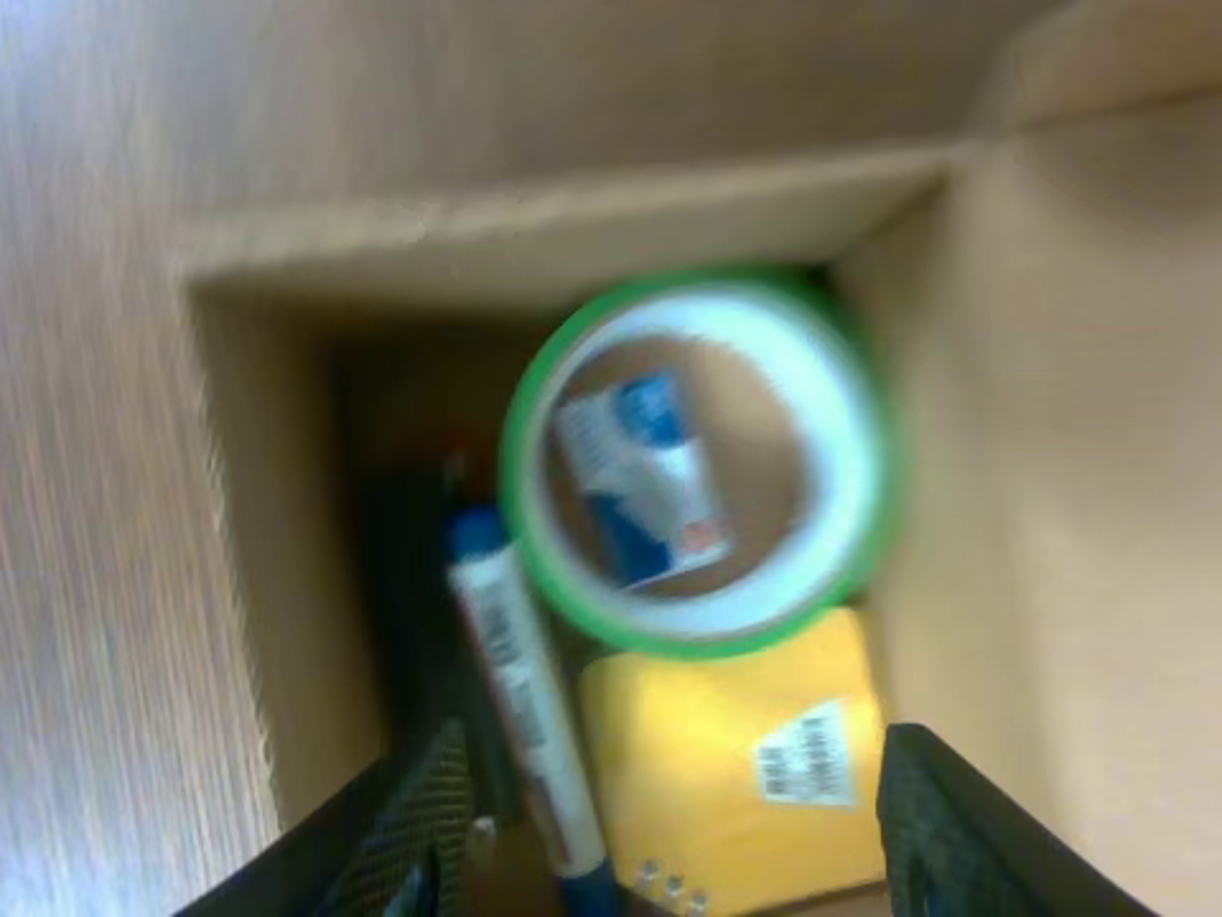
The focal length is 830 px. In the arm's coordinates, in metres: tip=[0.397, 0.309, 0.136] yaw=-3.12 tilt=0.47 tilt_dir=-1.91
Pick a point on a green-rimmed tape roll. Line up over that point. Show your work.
Green-rimmed tape roll: at (749, 309)
Spot straight below the gripper: (607, 615)
Error right in the image ≈ 0.034 m
Error up in the image ≈ 0.070 m
Image right, in the arm's axes = (cos(yaw), sin(yaw)) = (cos(-3.12), sin(-3.12)) = (-1.000, -0.022)
Image up, in the arm's axes = (-sin(yaw), cos(yaw)) = (0.022, -1.000)
Move = error right × image right + error up × image up = 0.034 × (-1.000, -0.022) + 0.070 × (0.022, -1.000) = (-0.032, -0.071) m
Target = tip + move = (0.397, 0.309) + (-0.032, -0.071) = (0.365, 0.238) m
Length of the move = √((-0.032)² + (-0.071)²) = 0.078 m
Already lined up (within 0.02 m)? 0.078 ≥ 0.02, so no
